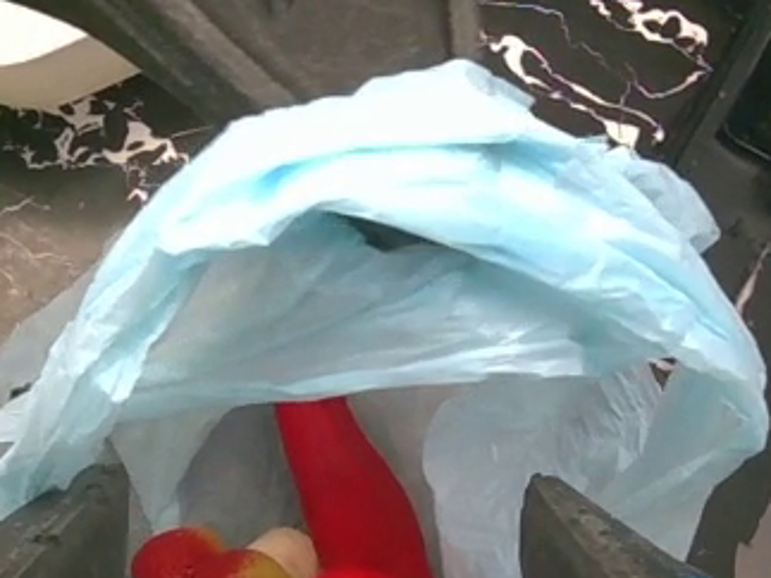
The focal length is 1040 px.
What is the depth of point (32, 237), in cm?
51.9
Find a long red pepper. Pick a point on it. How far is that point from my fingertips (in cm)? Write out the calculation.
Where the fingertips would meet: pixel (318, 494), depth ≈ 14.9 cm
Long red pepper: pixel (364, 529), depth ≈ 43.4 cm
Ahead = object depth - fingertip depth = 43.4 - 14.9 = 28.5 cm
Right of the fingertips ≈ 1.5 cm
Down from the fingertips ≈ 4.9 cm
Straight-line distance = sqrt(ahead^2 + right^2 + down^2) = sqrt(28.5^2 + 1.5^2 + 4.9^2) = 29.0 cm
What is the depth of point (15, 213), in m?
0.524
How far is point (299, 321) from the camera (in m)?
0.122
